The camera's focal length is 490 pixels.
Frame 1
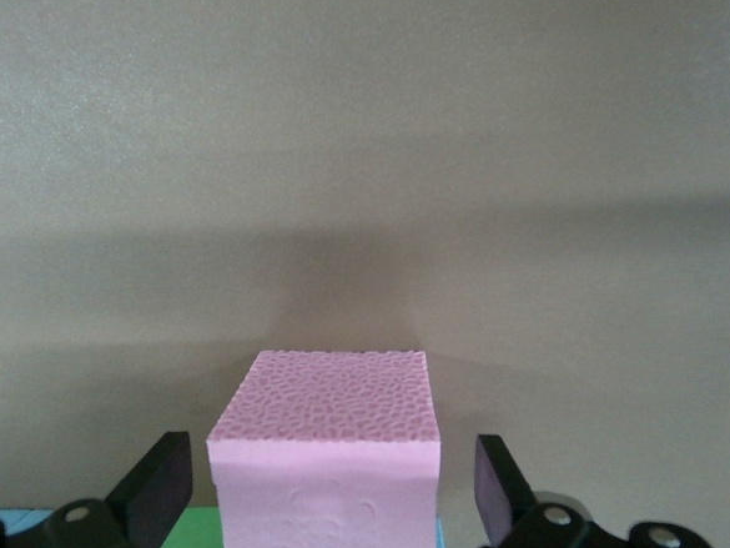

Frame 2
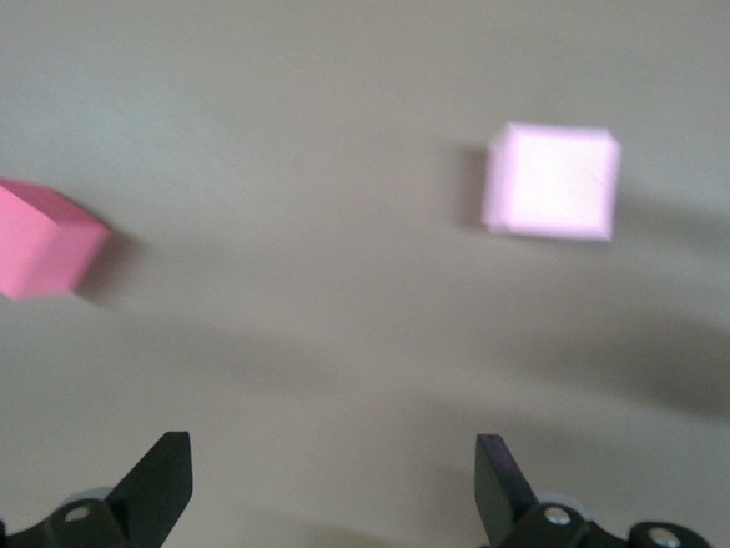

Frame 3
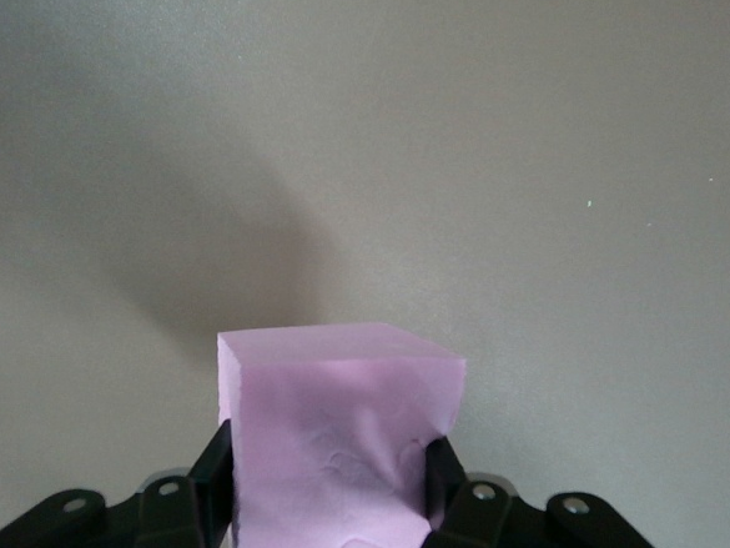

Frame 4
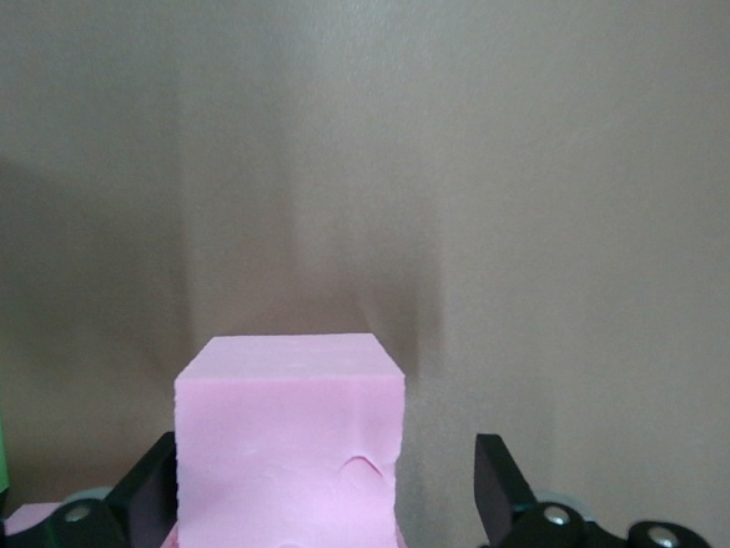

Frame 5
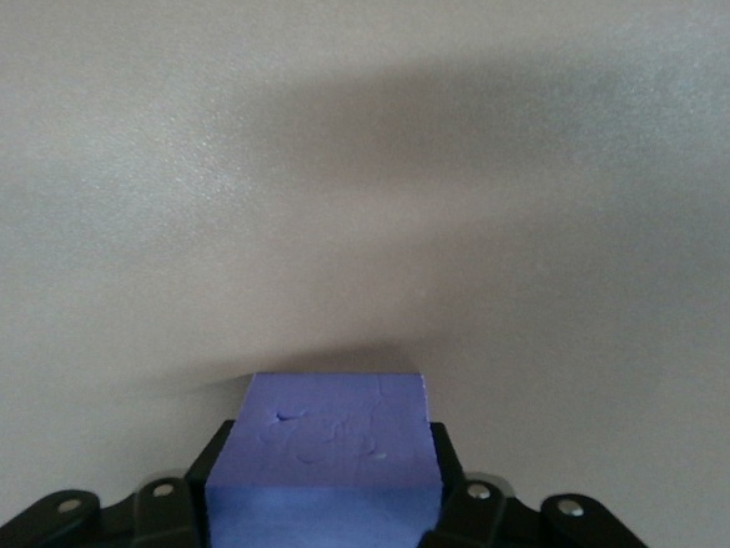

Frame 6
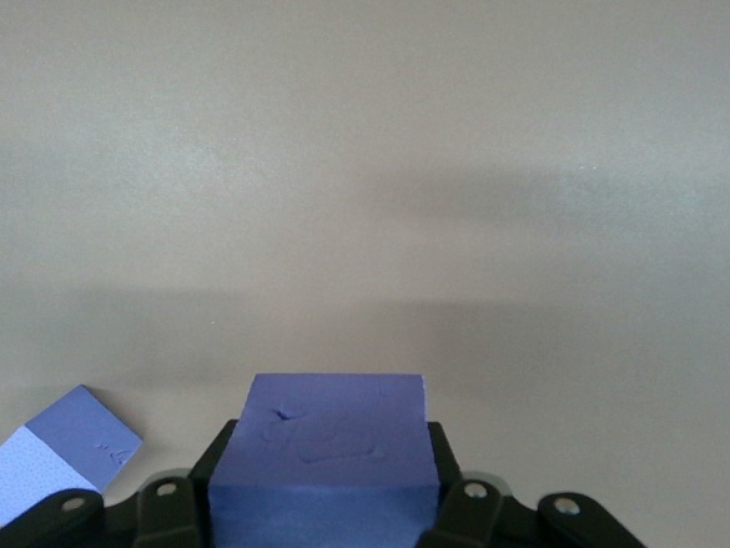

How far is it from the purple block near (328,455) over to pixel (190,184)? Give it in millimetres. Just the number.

233

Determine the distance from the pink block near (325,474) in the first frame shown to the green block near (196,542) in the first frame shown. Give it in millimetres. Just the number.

89

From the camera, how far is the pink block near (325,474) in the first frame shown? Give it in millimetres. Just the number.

119

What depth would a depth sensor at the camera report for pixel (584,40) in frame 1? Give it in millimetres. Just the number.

149

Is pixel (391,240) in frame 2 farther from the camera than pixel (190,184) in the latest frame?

yes

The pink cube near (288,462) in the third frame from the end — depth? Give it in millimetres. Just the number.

119

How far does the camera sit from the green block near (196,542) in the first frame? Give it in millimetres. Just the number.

174

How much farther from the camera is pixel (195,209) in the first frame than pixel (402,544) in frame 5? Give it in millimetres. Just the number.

47

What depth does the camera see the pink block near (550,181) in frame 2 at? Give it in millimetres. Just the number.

296

